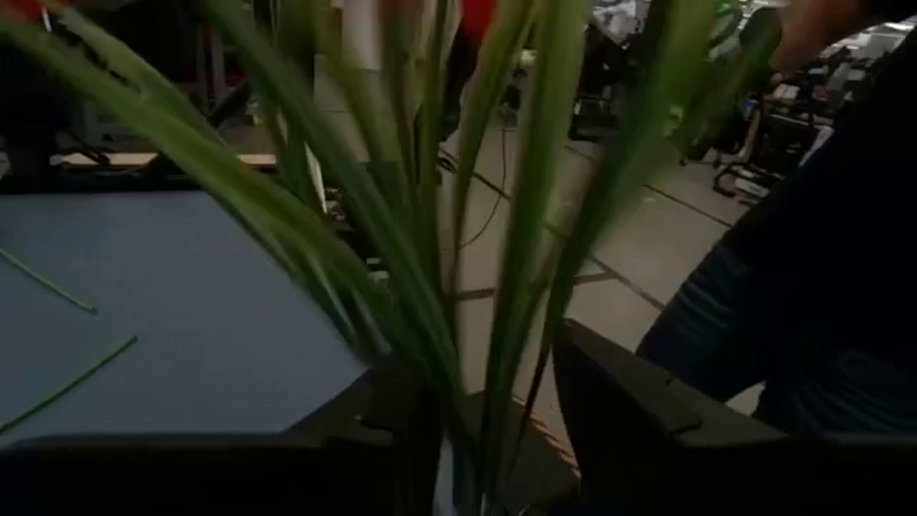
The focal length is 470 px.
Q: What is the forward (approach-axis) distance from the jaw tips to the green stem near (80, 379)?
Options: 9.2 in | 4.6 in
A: 9.2 in
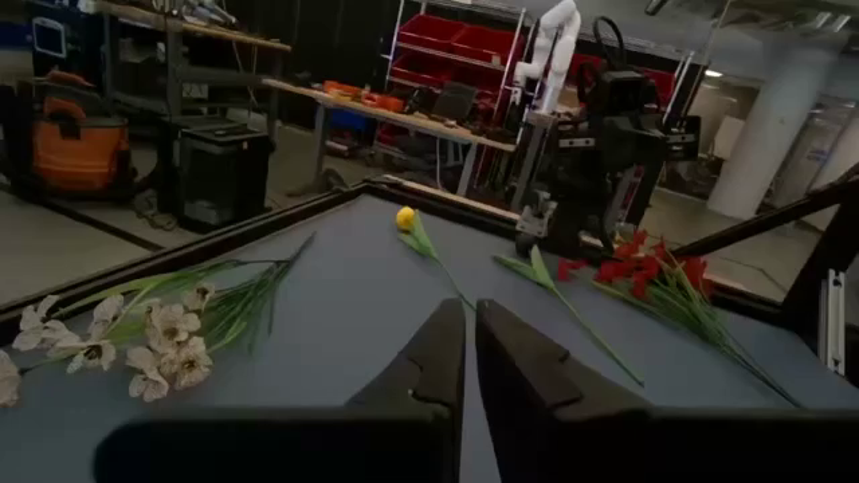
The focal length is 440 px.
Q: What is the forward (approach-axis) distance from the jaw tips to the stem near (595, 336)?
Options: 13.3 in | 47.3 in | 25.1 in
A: 13.3 in
